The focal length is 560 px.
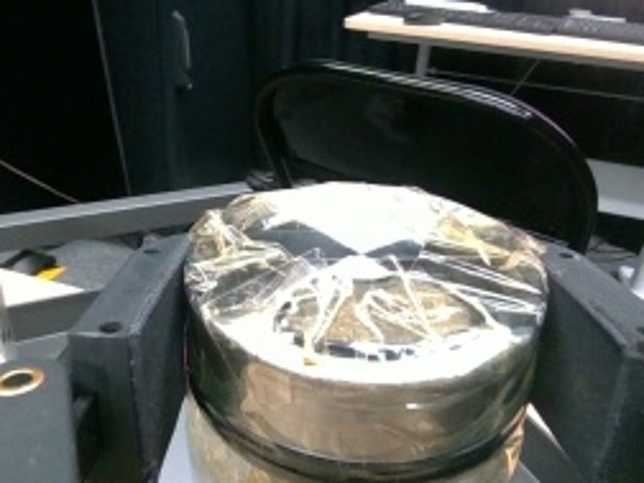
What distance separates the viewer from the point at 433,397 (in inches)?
2.58

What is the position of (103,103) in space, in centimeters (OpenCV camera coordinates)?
(-52.3, -33.0, 130.6)

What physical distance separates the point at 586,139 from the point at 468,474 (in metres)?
2.019

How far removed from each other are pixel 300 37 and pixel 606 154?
1.103 meters

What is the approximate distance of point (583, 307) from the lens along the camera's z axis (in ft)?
0.249

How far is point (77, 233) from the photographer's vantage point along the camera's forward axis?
0.234m

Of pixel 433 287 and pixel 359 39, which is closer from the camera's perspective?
pixel 433 287

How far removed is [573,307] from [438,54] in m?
1.964

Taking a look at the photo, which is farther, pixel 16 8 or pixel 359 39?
pixel 359 39

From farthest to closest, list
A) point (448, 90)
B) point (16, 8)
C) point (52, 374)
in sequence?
point (16, 8) → point (448, 90) → point (52, 374)

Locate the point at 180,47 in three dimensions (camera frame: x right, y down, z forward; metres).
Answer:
(-0.362, -0.496, 1.398)

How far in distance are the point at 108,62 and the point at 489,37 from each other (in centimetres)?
94.6

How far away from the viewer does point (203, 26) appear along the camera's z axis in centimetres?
152.9

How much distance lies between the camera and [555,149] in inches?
22.40

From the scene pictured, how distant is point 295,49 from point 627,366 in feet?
6.462

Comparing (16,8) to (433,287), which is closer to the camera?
(433,287)

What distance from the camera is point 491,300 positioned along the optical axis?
77 mm

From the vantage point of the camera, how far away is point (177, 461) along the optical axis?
0.621 feet

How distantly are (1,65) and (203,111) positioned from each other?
541mm

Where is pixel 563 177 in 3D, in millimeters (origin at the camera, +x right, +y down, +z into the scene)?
(256, -68, 597)

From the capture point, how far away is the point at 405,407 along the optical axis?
6.5cm

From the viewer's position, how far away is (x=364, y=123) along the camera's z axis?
0.728 metres

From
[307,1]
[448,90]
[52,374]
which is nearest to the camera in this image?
[52,374]
